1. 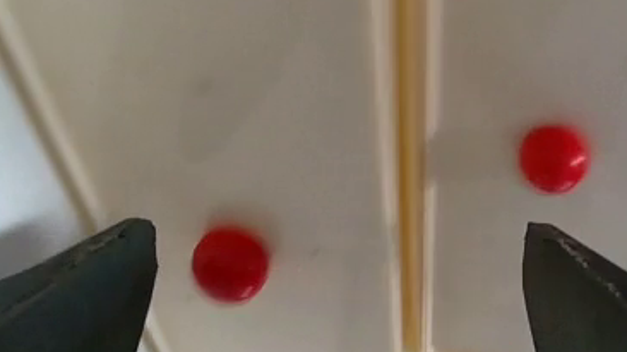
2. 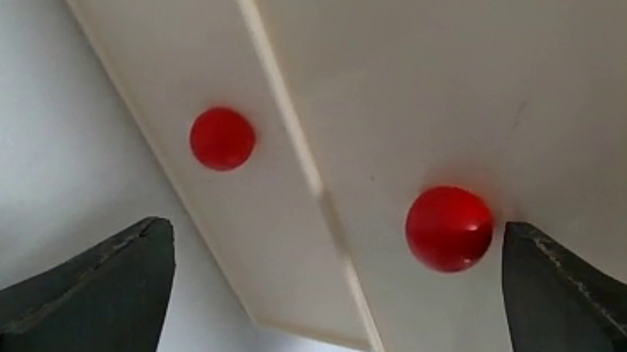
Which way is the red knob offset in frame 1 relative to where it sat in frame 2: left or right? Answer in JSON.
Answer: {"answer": "left"}
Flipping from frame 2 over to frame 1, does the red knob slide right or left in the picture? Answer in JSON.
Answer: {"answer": "left"}
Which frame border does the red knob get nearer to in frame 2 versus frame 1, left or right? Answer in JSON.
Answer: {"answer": "right"}
